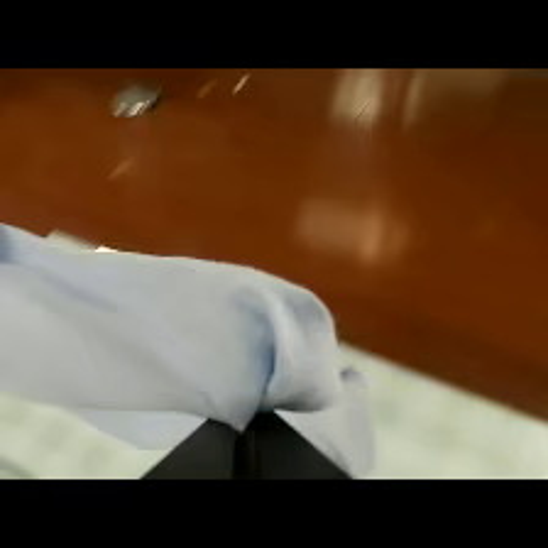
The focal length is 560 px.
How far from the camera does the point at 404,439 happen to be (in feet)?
2.34

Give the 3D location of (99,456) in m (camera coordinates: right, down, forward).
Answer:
(-0.186, 0.203, 0.751)

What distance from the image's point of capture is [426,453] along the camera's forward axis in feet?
2.29

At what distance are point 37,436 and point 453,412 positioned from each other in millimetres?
562

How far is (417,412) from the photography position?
28.77 inches

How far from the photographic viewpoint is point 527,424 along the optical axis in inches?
27.67

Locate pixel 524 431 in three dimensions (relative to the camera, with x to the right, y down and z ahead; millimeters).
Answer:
(355, 158, 698)

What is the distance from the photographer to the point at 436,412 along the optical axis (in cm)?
72.7

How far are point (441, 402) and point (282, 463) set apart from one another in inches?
25.56

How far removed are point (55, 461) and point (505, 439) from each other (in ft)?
1.91

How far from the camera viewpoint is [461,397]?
735 mm

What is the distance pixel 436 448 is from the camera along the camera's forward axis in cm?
70.0

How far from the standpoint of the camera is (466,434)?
2.314 feet

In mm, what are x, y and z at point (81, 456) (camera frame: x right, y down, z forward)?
(-210, 204, 754)

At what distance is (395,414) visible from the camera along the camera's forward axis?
28.84 inches
